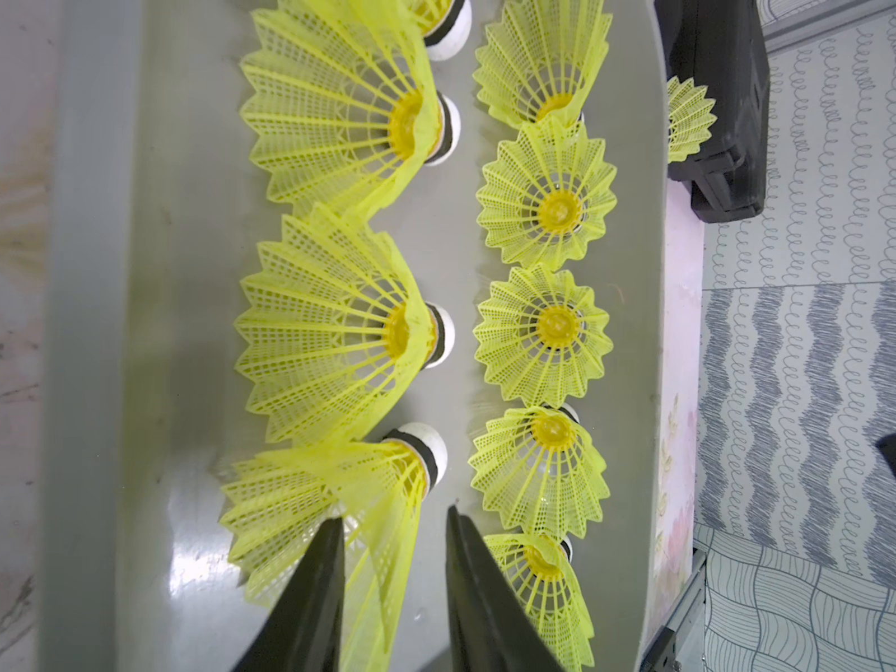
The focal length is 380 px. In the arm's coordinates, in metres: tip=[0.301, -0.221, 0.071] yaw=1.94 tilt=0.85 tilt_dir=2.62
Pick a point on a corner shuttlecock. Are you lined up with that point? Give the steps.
Corner shuttlecock: pixel (547, 199)
Spot straight below the gripper: (396, 540)
Error right in the picture ≈ 0.137 m
Error up in the picture ≈ 0.119 m
Picture right, in the arm's axes = (cos(yaw), sin(yaw)) = (cos(1.94), sin(1.94)) = (-0.361, 0.933)
Picture up, in the arm's axes = (-sin(yaw), cos(yaw)) = (-0.933, -0.361)
Move = error right * picture right + error up * picture up = 0.137 * (-0.361, 0.933) + 0.119 * (-0.933, -0.361) = (-0.160, 0.085) m
Target = tip + move = (0.301, -0.221) + (-0.160, 0.085) = (0.141, -0.136) m
Length of the move = sqrt((-0.160)^2 + 0.085^2) = 0.181 m
Lined up (within 0.02 m)? 0.181 >= 0.02, so no
